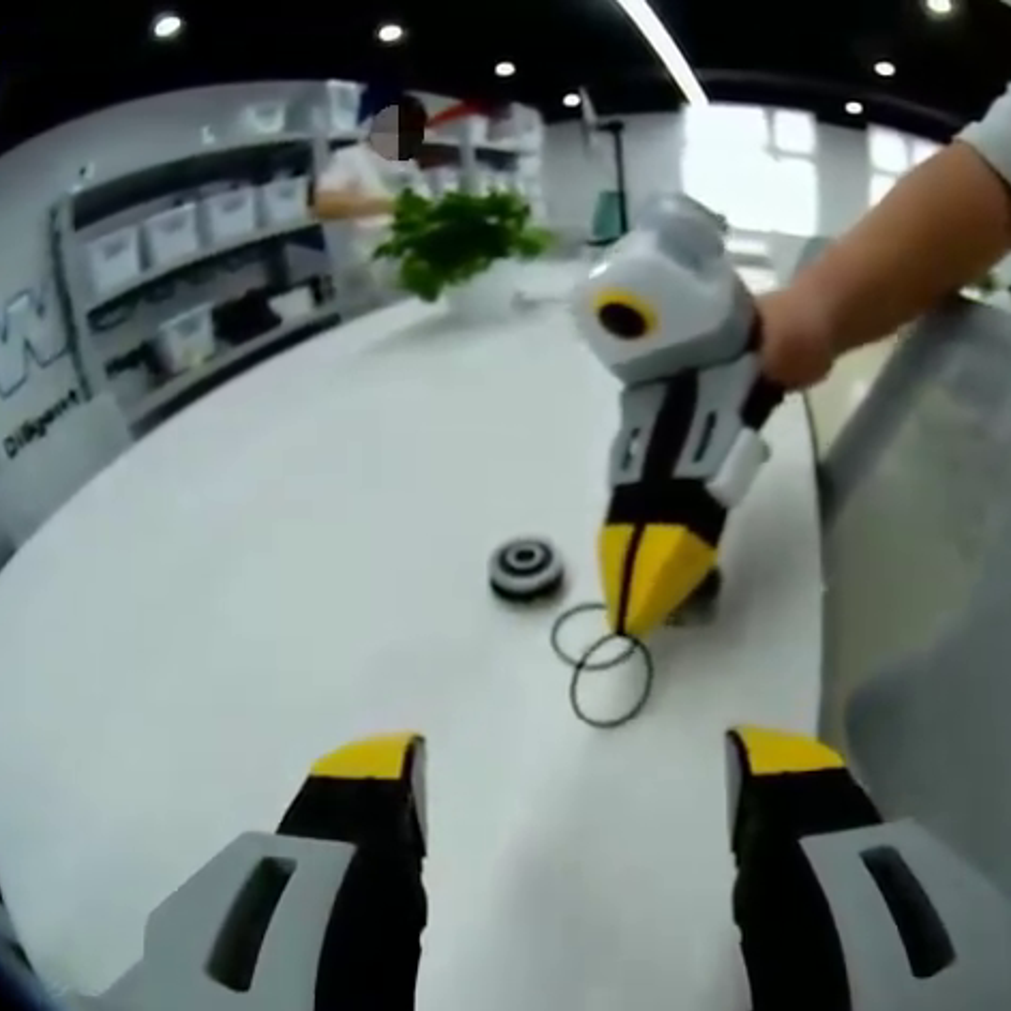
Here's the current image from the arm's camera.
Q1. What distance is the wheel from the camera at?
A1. about 9.7 inches

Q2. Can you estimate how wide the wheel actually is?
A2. about 1.6 inches

